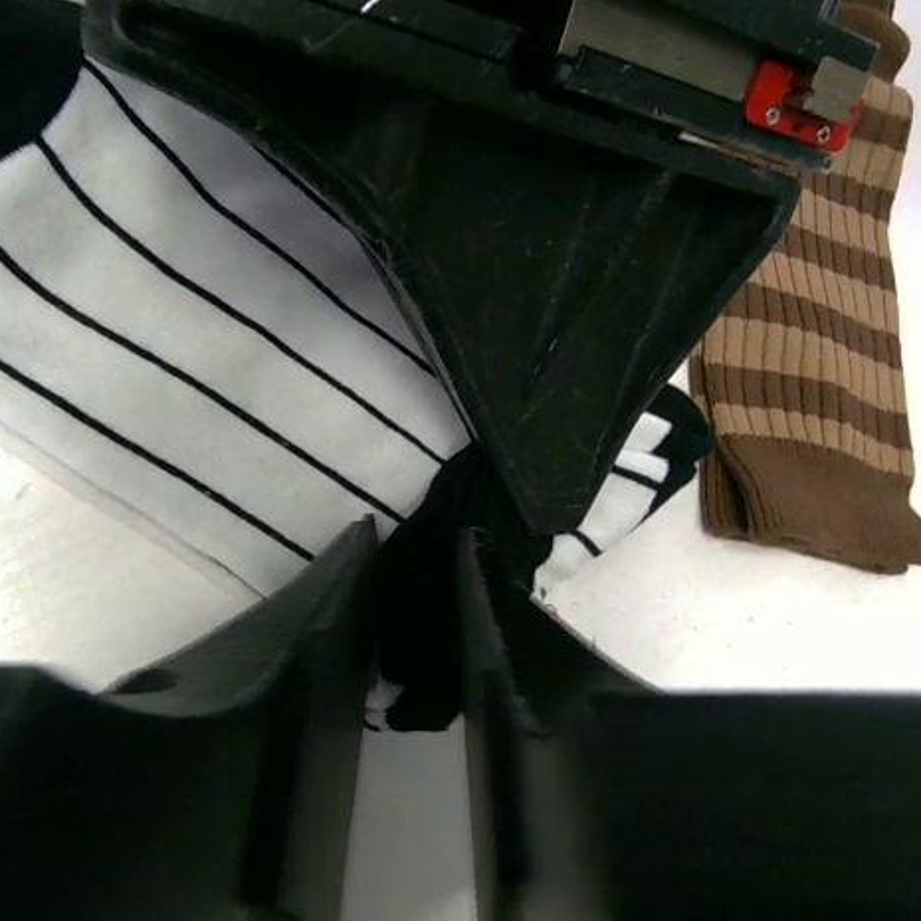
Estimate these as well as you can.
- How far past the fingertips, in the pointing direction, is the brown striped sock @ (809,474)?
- Roughly 4.3 cm.
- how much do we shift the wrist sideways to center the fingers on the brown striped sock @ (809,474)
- 9.9 cm to the right.
